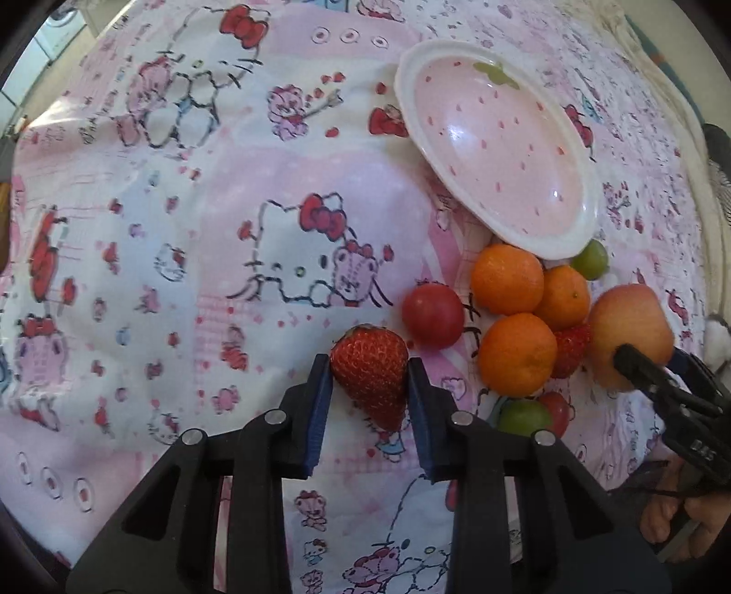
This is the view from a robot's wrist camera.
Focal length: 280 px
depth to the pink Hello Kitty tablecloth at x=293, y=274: 0.123 metres
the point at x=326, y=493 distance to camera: 0.104 metres
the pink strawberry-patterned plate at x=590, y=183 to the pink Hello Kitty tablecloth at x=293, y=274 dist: 0.263 metres
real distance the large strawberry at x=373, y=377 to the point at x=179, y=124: 0.180 metres
